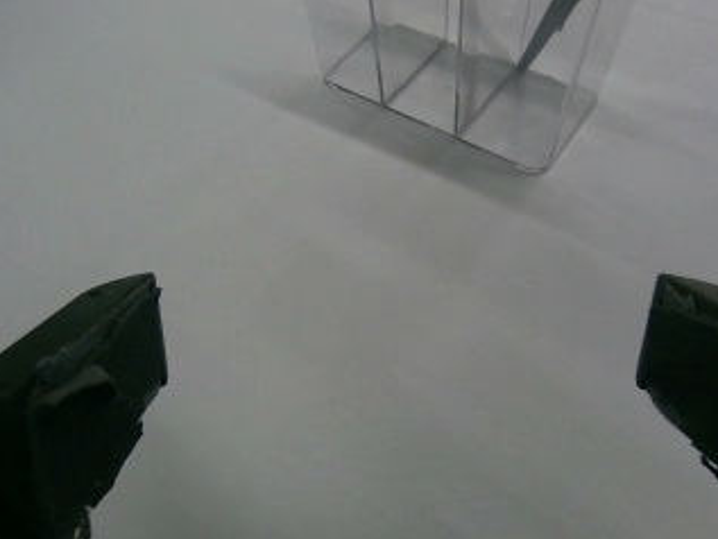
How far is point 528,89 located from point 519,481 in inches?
5.40

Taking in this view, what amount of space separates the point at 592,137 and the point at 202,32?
23.0cm

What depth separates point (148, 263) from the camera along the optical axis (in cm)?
21.8

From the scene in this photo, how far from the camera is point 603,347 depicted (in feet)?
0.57

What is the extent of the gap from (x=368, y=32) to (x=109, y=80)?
17.1 centimetres

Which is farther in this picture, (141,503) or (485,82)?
(485,82)

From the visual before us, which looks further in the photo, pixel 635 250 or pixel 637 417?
pixel 635 250

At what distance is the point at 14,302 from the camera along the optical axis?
0.22 meters

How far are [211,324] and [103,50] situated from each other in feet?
0.71

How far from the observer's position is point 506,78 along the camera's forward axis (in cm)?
18.3

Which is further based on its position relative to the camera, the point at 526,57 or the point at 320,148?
the point at 320,148

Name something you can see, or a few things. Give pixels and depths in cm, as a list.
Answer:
- box (463, 75): 19.3 cm

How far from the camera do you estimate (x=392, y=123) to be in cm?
23.8

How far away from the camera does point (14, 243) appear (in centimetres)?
23.6

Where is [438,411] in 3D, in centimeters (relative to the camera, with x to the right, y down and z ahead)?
(2.7, 4.9, 17.0)

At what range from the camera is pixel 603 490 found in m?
0.15

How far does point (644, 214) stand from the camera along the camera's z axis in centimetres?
19.7

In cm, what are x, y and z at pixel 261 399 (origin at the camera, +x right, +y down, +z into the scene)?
(-3.6, 4.8, 18.0)
